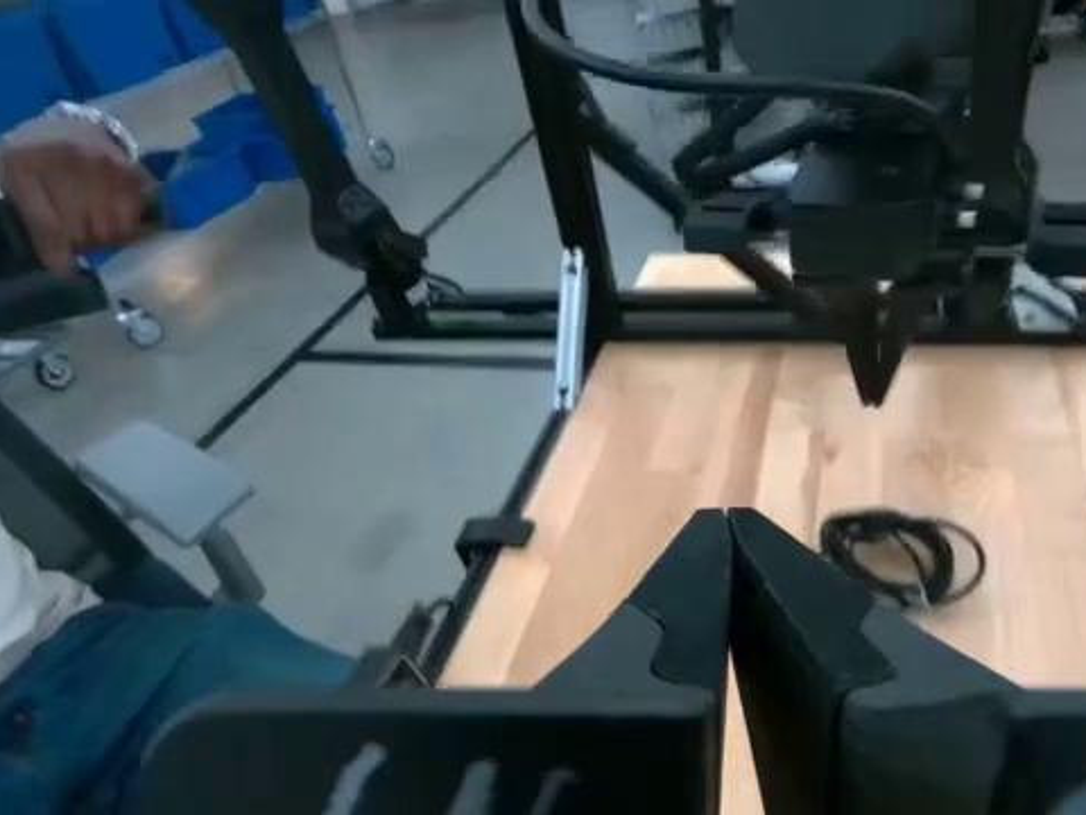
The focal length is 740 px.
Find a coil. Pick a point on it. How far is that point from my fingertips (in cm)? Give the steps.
Where the fingertips would meet: at (721, 537), depth ~ 10.9 cm
Coil: at (901, 555), depth ~ 49.1 cm
Forward = object depth - fingertip depth = 49.1 - 10.9 = 38.2 cm
Right of the fingertips ~ 15.8 cm
Down from the fingertips ~ 7.7 cm
Distance = sqrt(forward**2 + right**2 + down**2) = sqrt(38.2**2 + 15.8**2 + 7.7**2) = 42.0 cm
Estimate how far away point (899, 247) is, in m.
0.266
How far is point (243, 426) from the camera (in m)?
2.134
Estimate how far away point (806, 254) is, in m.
0.281
